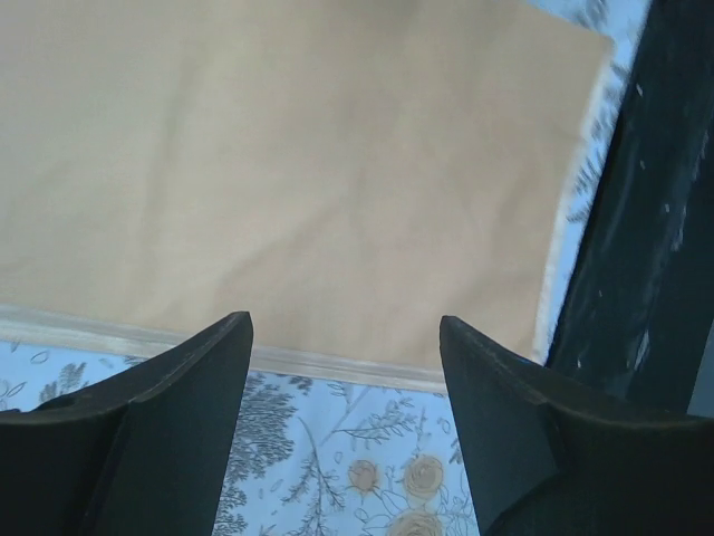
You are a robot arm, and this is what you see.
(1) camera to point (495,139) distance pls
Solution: Approx. 27.4 centimeters.
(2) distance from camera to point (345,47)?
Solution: Approx. 25.1 centimeters.
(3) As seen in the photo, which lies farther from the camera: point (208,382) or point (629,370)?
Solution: Point (629,370).
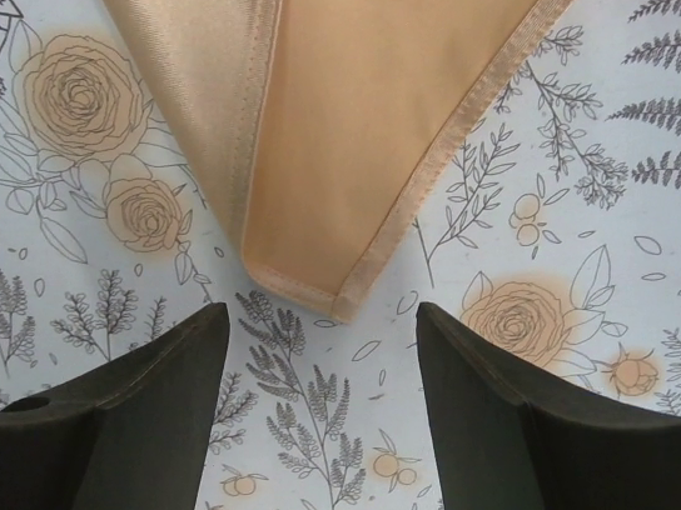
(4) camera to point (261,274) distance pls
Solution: Approx. 17.6 centimeters.
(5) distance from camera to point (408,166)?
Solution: Approx. 16.8 centimeters.
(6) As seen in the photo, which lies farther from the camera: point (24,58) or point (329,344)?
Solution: Point (329,344).
